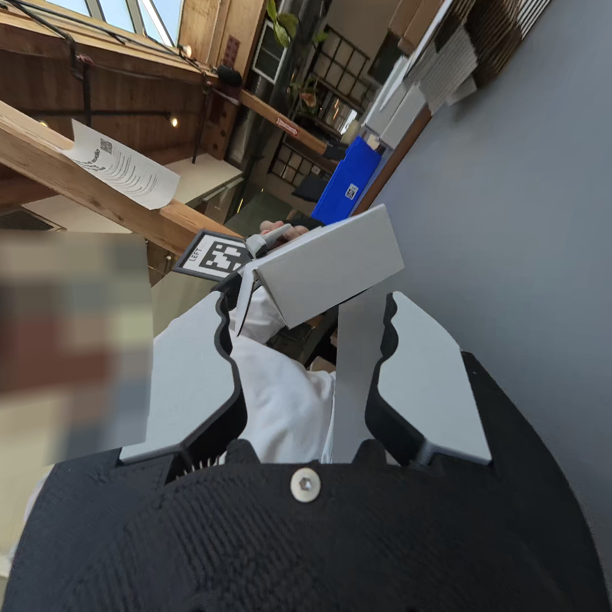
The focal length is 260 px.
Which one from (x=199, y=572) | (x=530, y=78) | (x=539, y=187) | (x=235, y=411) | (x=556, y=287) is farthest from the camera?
(x=530, y=78)

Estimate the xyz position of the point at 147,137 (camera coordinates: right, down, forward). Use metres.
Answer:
(-2.394, -2.543, 3.884)

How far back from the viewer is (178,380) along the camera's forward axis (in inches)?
3.00

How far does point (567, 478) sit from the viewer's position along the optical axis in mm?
134

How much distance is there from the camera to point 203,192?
4194mm

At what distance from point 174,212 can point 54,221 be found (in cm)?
218.1

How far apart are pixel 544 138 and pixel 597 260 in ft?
0.586

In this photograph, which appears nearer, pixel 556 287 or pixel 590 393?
pixel 590 393

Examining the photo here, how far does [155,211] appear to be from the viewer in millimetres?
1126

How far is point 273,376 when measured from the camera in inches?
19.76

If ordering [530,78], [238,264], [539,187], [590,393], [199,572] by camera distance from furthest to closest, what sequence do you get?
[238,264], [530,78], [539,187], [590,393], [199,572]

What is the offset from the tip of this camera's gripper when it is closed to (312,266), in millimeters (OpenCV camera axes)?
(4, -20, 34)

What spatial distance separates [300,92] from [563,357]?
615.3 centimetres

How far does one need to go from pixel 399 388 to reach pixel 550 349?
0.163 metres

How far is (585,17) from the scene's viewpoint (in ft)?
0.970

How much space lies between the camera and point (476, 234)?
28.9 cm

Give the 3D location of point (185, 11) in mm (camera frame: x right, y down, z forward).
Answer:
(-1950, -4788, 4172)

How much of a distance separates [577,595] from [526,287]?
0.219 metres

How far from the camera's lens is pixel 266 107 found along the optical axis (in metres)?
4.736

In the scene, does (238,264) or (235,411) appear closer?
(235,411)

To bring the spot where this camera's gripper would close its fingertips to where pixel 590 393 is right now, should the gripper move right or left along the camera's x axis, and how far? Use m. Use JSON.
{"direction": "right", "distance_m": 0.156}

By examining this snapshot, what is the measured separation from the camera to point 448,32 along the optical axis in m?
0.401

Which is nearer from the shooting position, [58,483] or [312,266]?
[58,483]

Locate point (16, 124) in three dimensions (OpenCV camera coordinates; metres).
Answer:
(-1.185, -0.744, 1.052)

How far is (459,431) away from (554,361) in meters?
0.157

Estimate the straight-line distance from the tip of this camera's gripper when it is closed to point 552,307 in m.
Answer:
0.176

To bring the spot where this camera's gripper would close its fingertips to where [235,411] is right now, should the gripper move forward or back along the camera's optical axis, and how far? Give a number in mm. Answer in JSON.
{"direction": "back", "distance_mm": 73}
